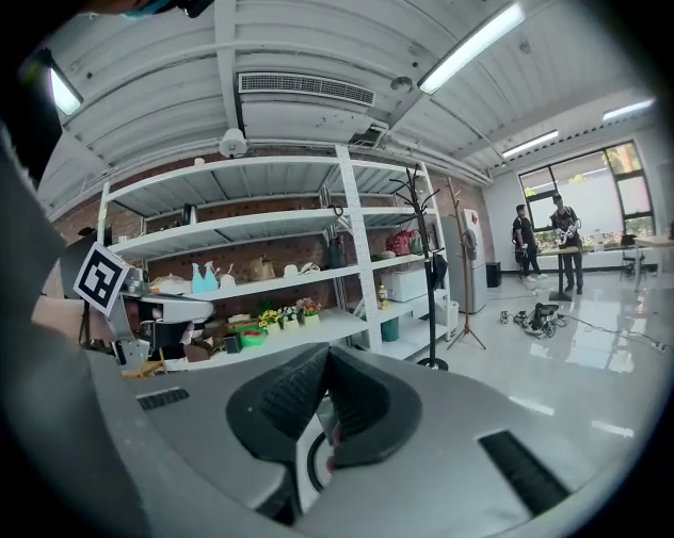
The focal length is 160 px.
### Report the depth value at the spot at <276, 297>. Give it in m.
1.53 metres

### How much distance separates the camera from the spot at <407, 192> in m?
2.07 metres

### Which is nearer in depth, the spot at <463, 146> or the spot at <384, 324>?
the spot at <384, 324>

